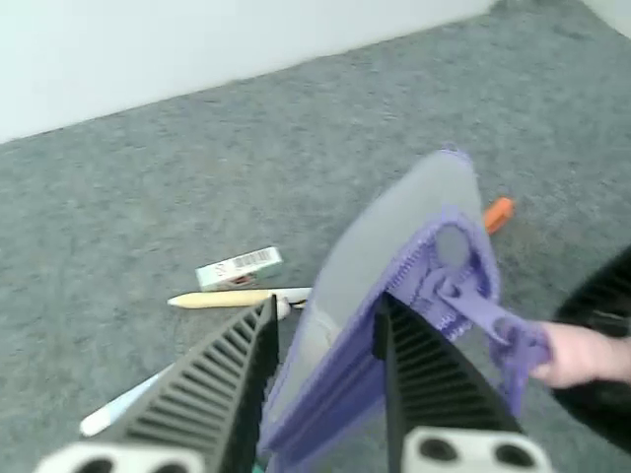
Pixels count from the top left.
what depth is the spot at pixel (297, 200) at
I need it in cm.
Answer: Roughly 37.9 centimetres.
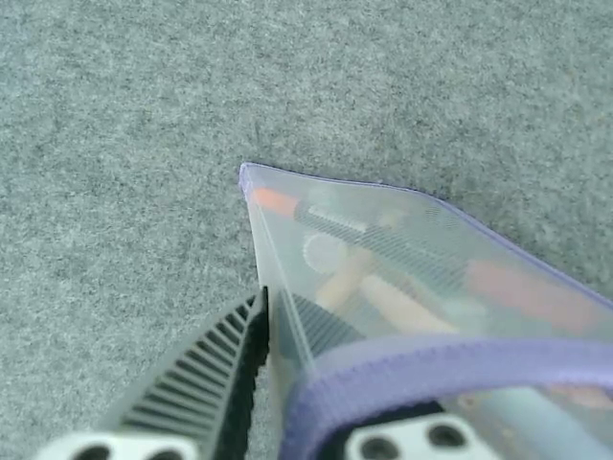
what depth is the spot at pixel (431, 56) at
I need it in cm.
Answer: Roughly 30.5 centimetres.
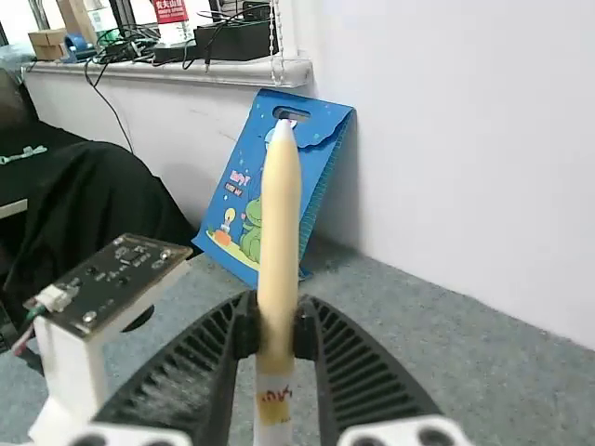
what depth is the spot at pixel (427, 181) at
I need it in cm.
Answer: Roughly 49.4 centimetres.
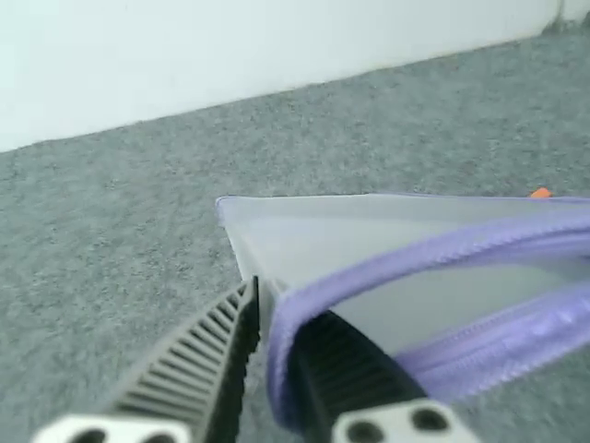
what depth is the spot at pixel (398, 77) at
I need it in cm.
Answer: Roughly 54.5 centimetres.
